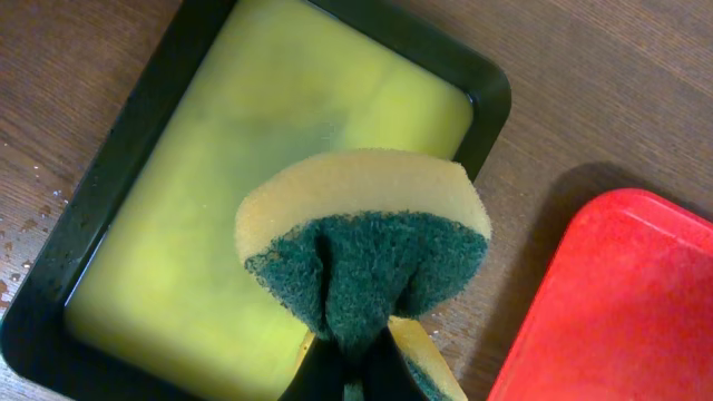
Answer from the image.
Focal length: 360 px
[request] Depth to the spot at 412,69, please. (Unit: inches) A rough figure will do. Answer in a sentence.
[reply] The range from the camera to the spot at 412,69 is 9in.
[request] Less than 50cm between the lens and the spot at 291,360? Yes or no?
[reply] yes
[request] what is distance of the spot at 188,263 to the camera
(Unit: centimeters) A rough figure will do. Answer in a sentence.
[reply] Measured from the camera, the spot at 188,263 is 23cm away.
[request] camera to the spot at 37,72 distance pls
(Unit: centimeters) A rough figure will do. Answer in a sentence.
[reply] The range from the camera to the spot at 37,72 is 22cm.
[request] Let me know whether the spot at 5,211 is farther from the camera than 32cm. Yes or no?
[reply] no
